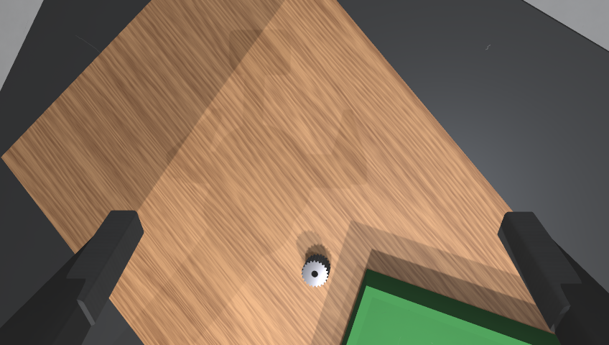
I want to know how far the spot at pixel (386, 131) is from the camera. -> 13.3 inches
Estimate how far from the lens the gear at (316, 270) is. -> 13.3 inches
Tell me how far into the scene the spot at pixel (445, 261) sits, measured from the camera. -> 13.3 inches
Along the viewing direction, how far away is the spot at pixel (85, 1)? -> 14.9 inches
